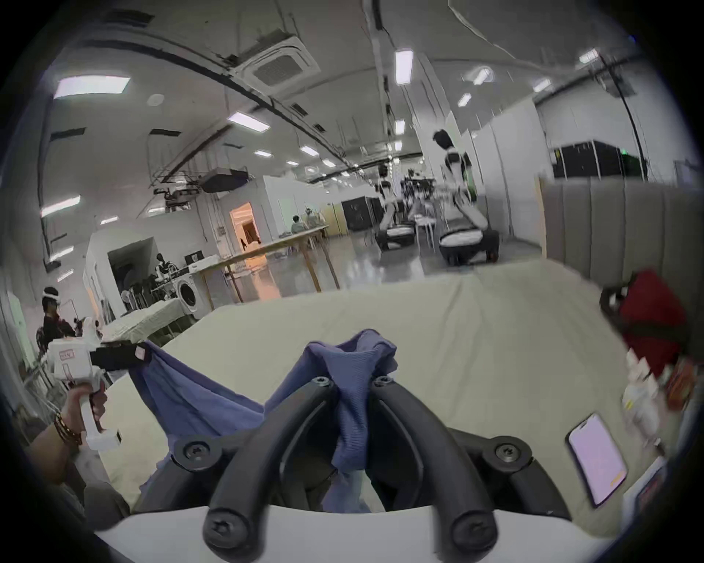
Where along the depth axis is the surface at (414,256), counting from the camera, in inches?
118.4 in
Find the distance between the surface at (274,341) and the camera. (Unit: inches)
26.7 in
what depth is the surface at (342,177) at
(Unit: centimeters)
785.9 cm
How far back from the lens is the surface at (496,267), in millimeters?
780 mm
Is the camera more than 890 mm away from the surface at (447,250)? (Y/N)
Y
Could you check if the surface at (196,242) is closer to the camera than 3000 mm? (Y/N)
N
